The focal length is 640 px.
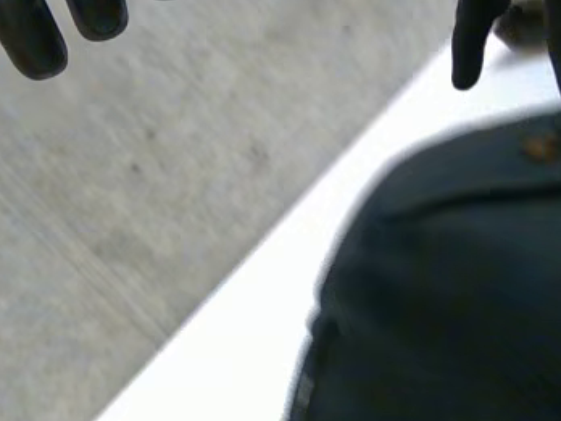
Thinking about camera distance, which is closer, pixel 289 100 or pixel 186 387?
pixel 186 387

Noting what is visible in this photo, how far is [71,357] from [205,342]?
143 millimetres

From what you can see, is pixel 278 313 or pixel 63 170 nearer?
pixel 278 313

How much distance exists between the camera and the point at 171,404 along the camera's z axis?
51.5cm

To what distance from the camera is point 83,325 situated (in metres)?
0.62

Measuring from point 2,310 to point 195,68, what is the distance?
1.022 feet

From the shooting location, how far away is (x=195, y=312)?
0.67 m

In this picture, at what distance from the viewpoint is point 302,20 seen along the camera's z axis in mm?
743

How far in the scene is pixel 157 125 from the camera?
2.167 feet

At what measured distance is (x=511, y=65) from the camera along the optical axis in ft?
1.95

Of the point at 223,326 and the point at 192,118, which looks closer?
the point at 223,326

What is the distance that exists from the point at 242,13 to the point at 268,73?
0.07m

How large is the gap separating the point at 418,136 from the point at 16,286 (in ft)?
1.34

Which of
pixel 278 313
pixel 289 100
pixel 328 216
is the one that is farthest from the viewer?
pixel 289 100

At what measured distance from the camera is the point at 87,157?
627mm

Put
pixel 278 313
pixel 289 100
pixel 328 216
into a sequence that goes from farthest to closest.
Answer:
pixel 289 100, pixel 328 216, pixel 278 313

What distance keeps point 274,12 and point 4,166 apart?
34.2 centimetres

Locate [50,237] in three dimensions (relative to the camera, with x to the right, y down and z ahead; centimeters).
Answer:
(-22.1, 2.6, 60.9)

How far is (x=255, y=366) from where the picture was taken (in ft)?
1.51

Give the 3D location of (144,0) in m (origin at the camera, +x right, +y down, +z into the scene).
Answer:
(-0.142, -0.219, 0.659)

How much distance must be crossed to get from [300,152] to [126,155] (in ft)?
0.66

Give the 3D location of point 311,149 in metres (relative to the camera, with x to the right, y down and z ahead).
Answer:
(0.037, -0.072, 0.741)

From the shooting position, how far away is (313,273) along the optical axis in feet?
1.72
